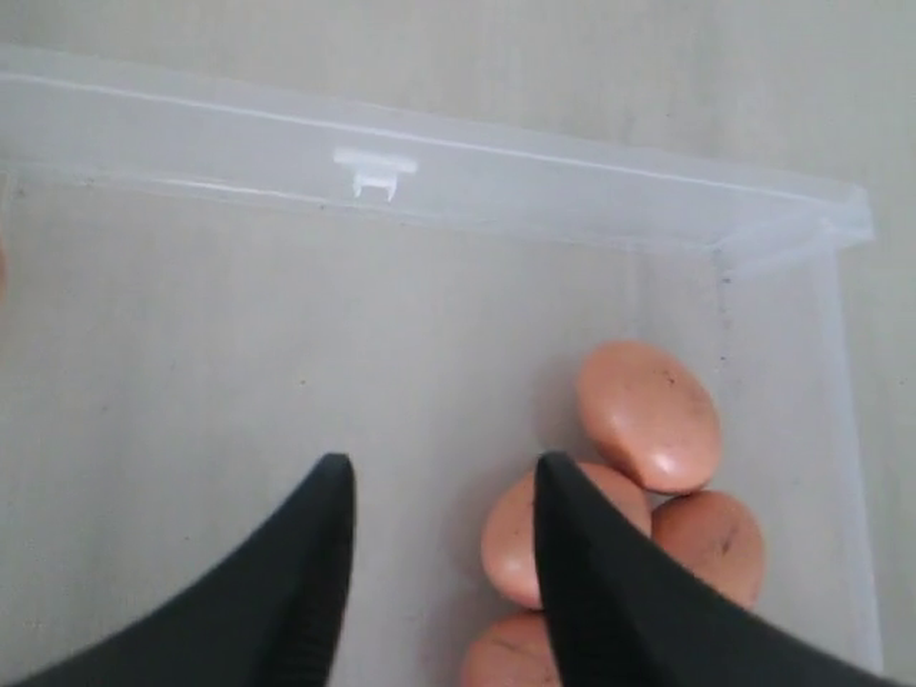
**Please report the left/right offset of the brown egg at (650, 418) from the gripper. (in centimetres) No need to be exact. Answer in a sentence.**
The arm's lateral step to align the jaws with the brown egg at (650, 418) is 7cm right.

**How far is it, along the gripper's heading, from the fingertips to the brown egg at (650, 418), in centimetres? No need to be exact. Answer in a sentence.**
Ignoring sideways offset, the brown egg at (650, 418) is ahead of the fingertips along the gripper's axis by 11cm.

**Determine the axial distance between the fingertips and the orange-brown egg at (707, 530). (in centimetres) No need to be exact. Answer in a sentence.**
The orange-brown egg at (707, 530) lies ahead of the gripper tips, along the gripper axis, by 9cm.

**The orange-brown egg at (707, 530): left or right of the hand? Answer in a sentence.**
To center on the orange-brown egg at (707, 530), the arm must translate right.

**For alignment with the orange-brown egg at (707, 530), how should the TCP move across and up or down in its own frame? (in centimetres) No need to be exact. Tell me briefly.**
The gripper should go 9cm right and 8cm down.

